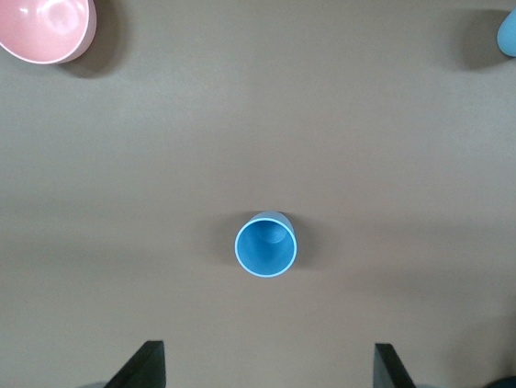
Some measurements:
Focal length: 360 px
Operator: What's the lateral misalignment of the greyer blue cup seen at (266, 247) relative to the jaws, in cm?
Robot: 3.0 to the left
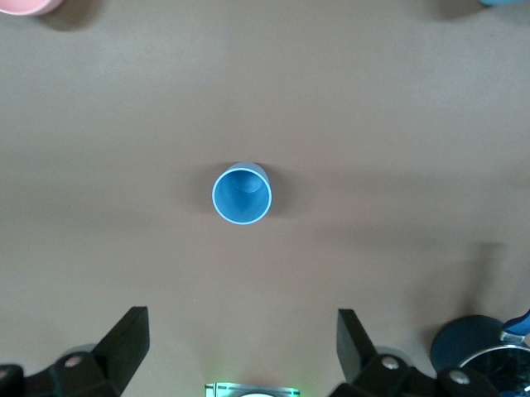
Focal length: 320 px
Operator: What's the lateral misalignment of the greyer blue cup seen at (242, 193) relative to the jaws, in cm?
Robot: 2.6 to the left
